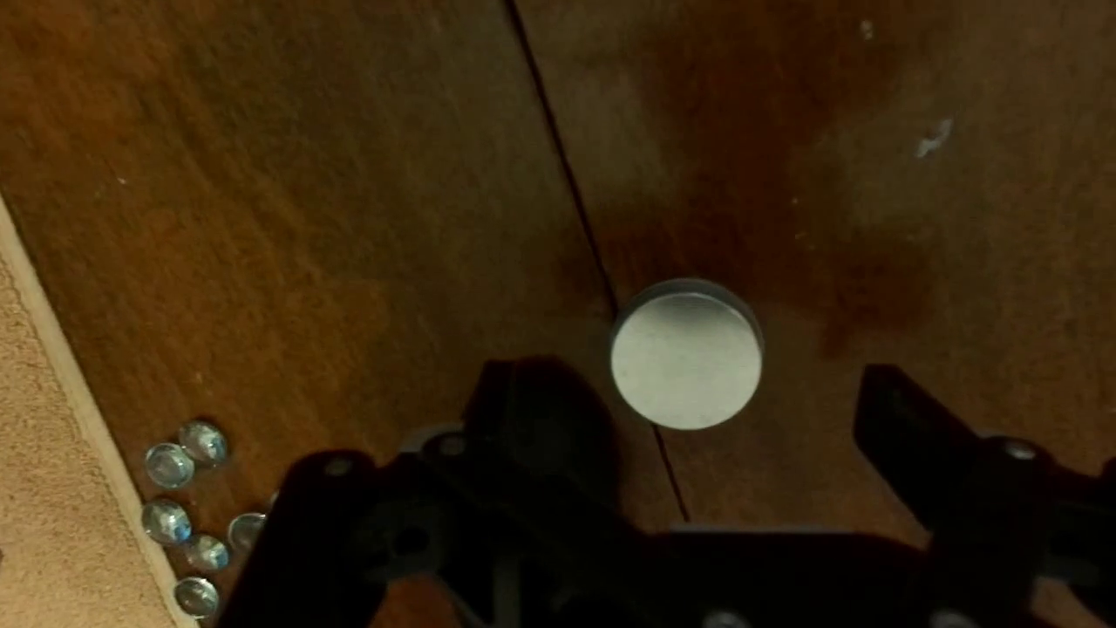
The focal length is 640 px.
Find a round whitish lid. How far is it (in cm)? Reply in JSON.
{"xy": [687, 341], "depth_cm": 17.6}
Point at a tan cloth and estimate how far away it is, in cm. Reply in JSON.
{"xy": [79, 568], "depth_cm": 27.5}
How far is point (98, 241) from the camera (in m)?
0.218
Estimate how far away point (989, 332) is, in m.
0.171
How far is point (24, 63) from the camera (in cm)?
20.0
